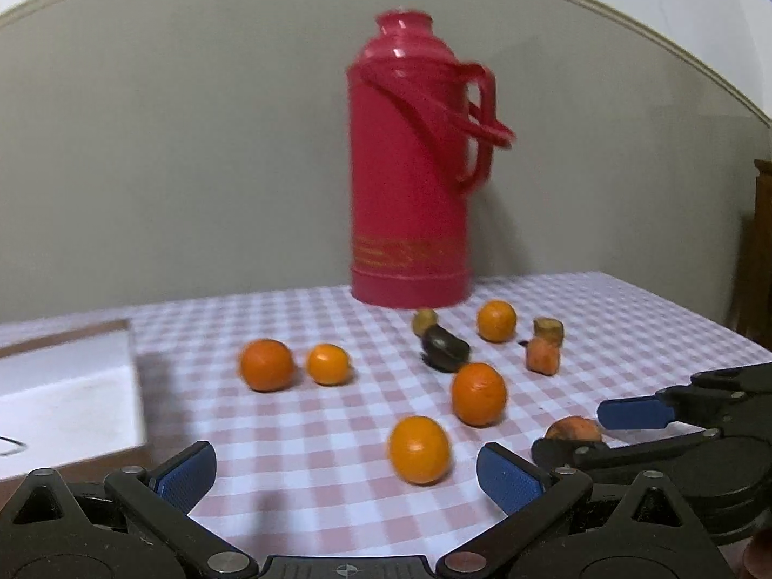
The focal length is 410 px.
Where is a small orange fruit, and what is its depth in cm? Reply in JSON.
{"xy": [267, 368], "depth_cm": 28.1}
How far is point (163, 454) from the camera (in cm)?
22.1
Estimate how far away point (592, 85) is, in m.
0.51
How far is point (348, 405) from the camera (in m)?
0.27
